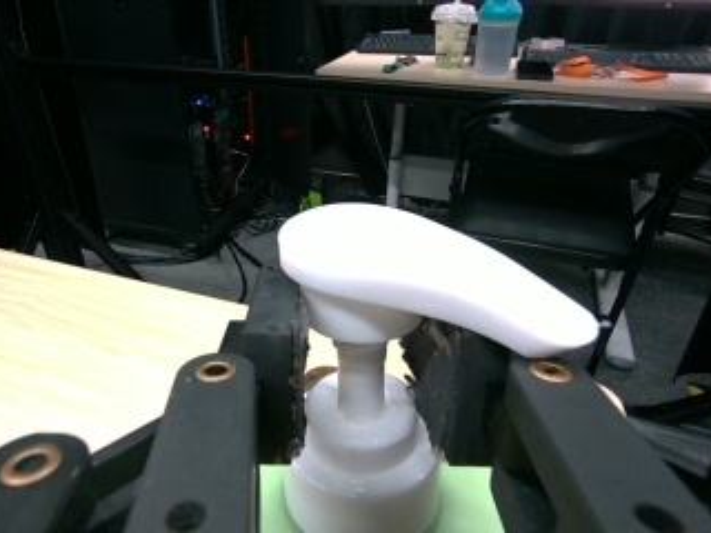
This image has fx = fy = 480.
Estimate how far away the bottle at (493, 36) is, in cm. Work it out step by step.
Actual size: about 7.6 cm
Endpoints: (478, 35), (514, 39)
Size in pixels = sqrt((514 - 478)^2 + (39 - 35)^2) = 36 px
Depth = focal length * actual size / size in pixels = 480 * 7.6 / 36 = 101.3 cm
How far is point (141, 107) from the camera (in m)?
1.573
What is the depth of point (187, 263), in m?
1.864
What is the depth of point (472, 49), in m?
1.254
